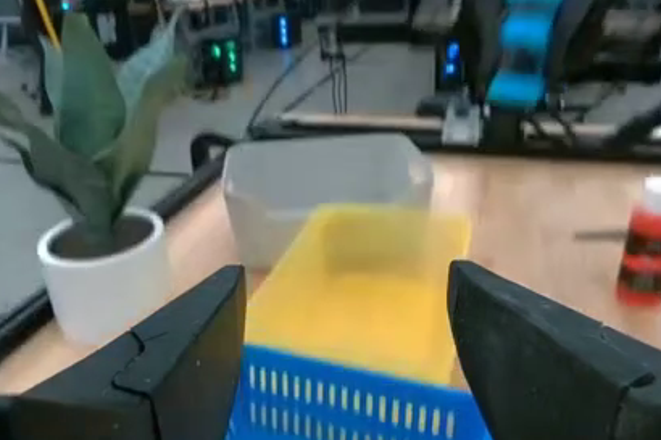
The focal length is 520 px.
Should a rope on the bottle near [655, 223] be pulled leftwards to centre it in the frame? -> yes
Sweeping sideways from the photo's centre, which direction gets you to the edge without ever passing the bottle near [655, 223], right or left? -> left
